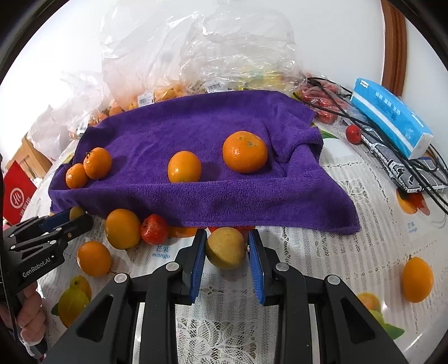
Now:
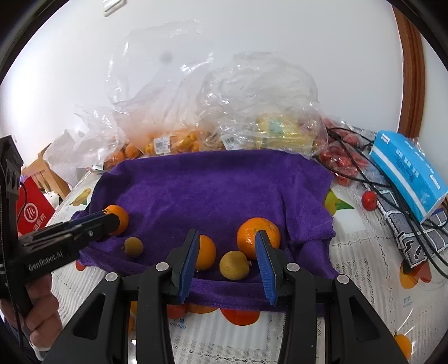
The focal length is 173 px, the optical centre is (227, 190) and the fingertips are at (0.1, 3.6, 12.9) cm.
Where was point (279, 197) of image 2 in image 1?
[263, 126]
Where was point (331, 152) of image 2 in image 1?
[311, 94]
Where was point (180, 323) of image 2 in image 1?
[163, 252]
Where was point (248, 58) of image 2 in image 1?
[230, 7]
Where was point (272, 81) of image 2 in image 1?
[252, 27]
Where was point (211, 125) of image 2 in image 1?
[195, 73]
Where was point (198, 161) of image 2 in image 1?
[182, 105]
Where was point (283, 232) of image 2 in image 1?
[270, 149]
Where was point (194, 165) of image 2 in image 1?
[178, 109]
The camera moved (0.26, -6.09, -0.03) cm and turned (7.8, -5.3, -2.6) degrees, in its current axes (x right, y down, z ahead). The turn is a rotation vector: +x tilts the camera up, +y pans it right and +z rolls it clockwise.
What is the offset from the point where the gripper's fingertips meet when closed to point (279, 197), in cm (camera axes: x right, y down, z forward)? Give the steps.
Same point in image 1: (263, 126)
Lens distortion: too large to triangulate
Depth ~ 21.4 cm
Right of the camera ~ 6.6 cm
Down from the camera ~ 0.9 cm
Offset = (right, down, depth) - fingertips = (6.6, 0.9, 21.4) - (0.1, 3.6, 12.9) = (6.5, -2.7, 8.5) cm
Would the fingertips close on that exact spot? no
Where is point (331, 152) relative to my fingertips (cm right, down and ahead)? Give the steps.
Same point in image 1: (311, 94)
Lens distortion: too large to triangulate
Depth ~ 23.9 cm
Right of the camera ~ 16.8 cm
Down from the camera ~ -6.2 cm
Offset = (right, down, depth) - fingertips = (16.8, -6.2, 23.9) - (0.1, 3.6, 12.9) = (16.7, -9.8, 11.0) cm
Would the fingertips close on that exact spot? no
